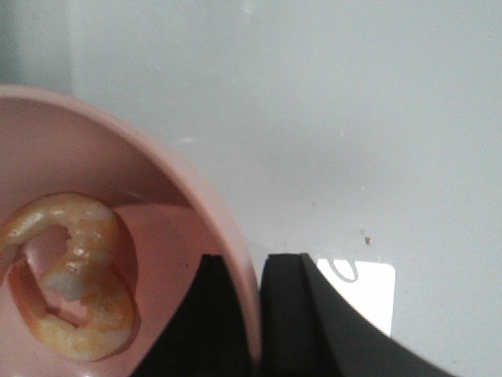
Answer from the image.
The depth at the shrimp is 15.6 cm.
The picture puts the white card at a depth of 20.5 cm.
